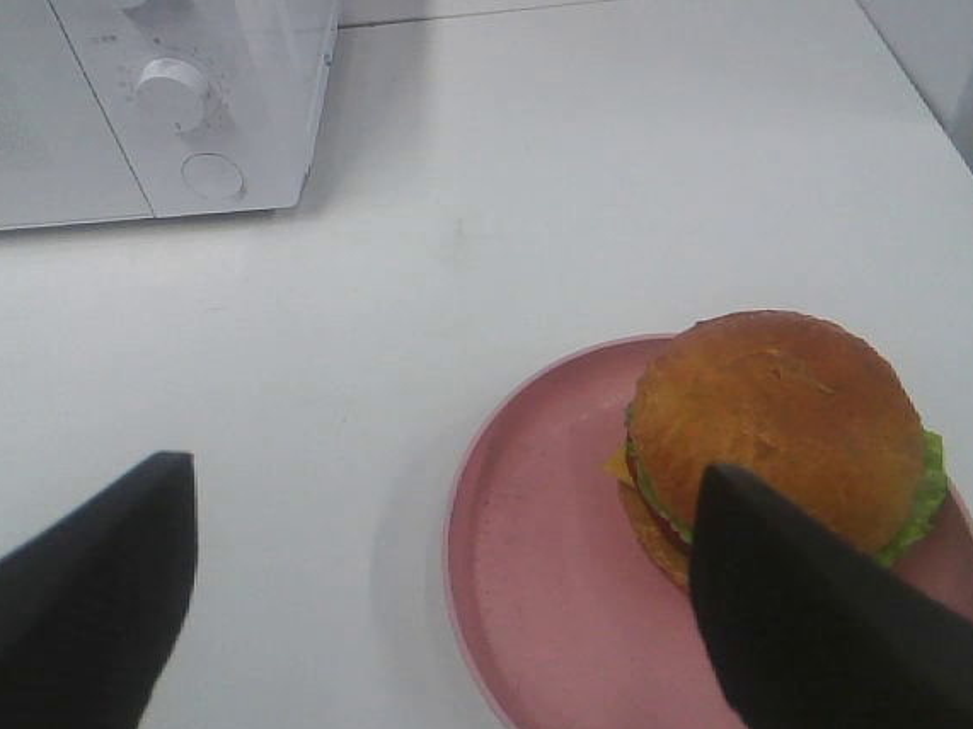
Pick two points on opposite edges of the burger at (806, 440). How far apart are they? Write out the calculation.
Real size ≈ 11.6 cm
Edge pixels: (610, 462), (923, 427)
Size in the image = √((923 − 610)² + (462 − 427)²) = 315 px
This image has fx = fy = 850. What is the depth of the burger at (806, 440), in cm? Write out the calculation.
Distance = focal length × real size ÷ size in the image = 850 × 11.6 ÷ 315 = 31.3 cm
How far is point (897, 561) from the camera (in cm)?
34.9
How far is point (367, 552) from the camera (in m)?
0.38
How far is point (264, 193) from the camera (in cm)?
52.5
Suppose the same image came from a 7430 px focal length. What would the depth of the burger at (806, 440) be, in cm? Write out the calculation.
Distance = focal length × real size ÷ size in the image = 7430 × 11.6 ÷ 315 = 273.6 cm
